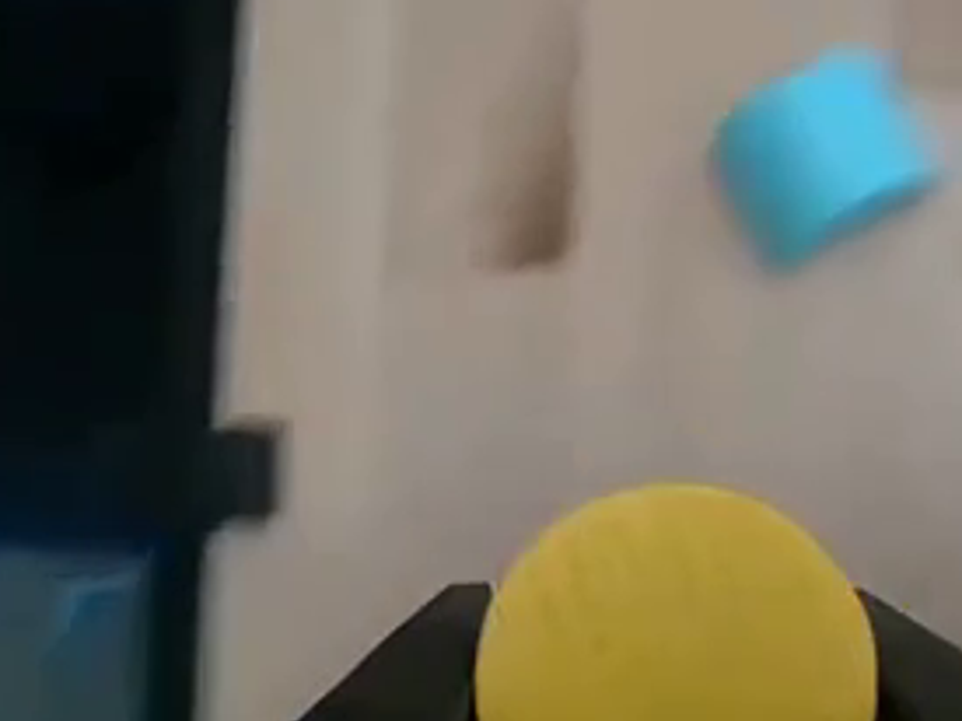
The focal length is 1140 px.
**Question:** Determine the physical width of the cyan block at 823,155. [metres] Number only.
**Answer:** 0.039

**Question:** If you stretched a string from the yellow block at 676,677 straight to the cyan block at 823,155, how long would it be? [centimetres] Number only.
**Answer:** 15.6

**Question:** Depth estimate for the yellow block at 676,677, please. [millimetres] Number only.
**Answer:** 82

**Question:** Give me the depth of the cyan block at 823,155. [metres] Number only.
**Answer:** 0.214

